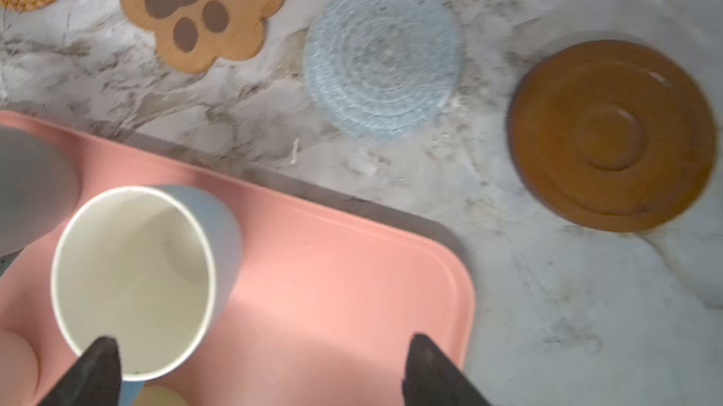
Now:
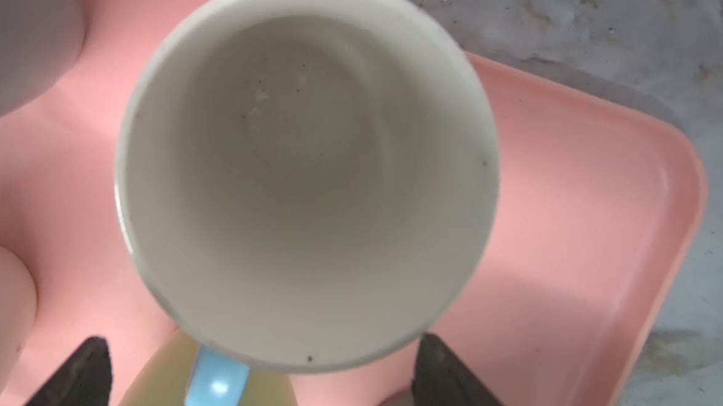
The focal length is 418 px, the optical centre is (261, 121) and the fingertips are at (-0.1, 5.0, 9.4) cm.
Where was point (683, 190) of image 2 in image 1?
[463, 289]
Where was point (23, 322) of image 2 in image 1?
[26, 387]
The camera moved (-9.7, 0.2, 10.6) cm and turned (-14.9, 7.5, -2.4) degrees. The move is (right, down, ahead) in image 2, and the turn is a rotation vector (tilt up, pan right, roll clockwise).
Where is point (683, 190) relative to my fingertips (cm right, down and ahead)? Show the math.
In image 1: (463, 289)
Lens distortion: small
With the camera's turn undone = (463, 289) rotated by (14.9, -7.5, 2.4) degrees = (384, 173)
Shift in x = 384 − 683 = -299 px
Pixels from centre = 384 − 261 = 123 px
Depth = (focal length × move right − pixels from centre × move ahead) ÷ shift = (418 × (-9.7) − 123 × 10.6) ÷ (-299) = (-4054.6 − 1303.8) ÷ (-299) = -5358.4 ÷ (-299) = 17.9 cm
Right of the camera ≈ 18.2 cm
Down from the camera ≈ 2.8 cm
Offset = (right, down, depth) − fingertips = (18.2, 2.8, 17.9) − (-0.1, 5.0, 9.4) = (18.3, -2.2, 8.5) cm
Would closing now pinch that exact spot? no
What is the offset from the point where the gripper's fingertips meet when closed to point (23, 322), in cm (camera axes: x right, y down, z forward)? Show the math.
In image 1: (26, 387)
Lens distortion: small, but non-square pixels can throw off triangulation
Estimated depth ≈ 19.1 cm
Right of the camera ≈ -10.9 cm
Down from the camera ≈ 8.6 cm
Offset = (right, down, depth) − fingertips = (-10.9, 8.6, 19.1) − (-0.1, 5.0, 9.4) = (-10.8, 3.6, 9.7) cm
Would closing now pinch that exact spot? no
